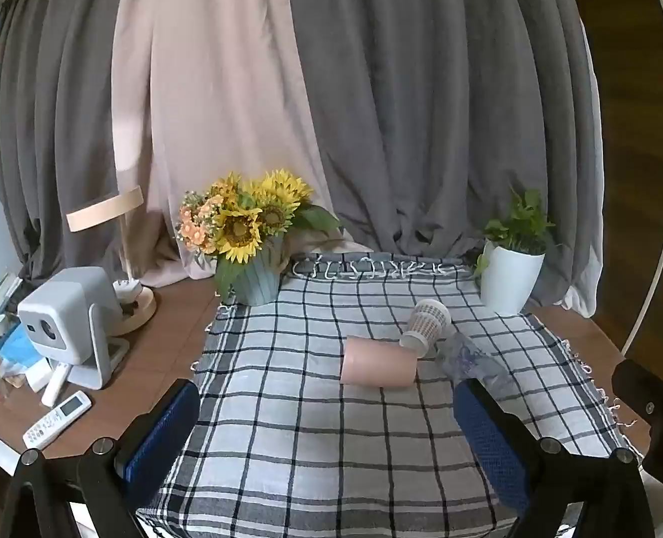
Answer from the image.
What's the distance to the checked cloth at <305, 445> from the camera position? The distance between the lens and the checked cloth at <305, 445> is 351 mm.
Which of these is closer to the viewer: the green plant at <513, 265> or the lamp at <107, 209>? Measured from the camera, the closer of the green plant at <513, 265> and the lamp at <107, 209> is the lamp.
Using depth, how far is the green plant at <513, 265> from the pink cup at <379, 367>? The estimated distance from the pink cup at <379, 367> to the green plant at <513, 265> is 361 mm.
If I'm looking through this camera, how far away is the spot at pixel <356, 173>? Looking through the camera, the spot at pixel <356, 173> is about 674 mm away.
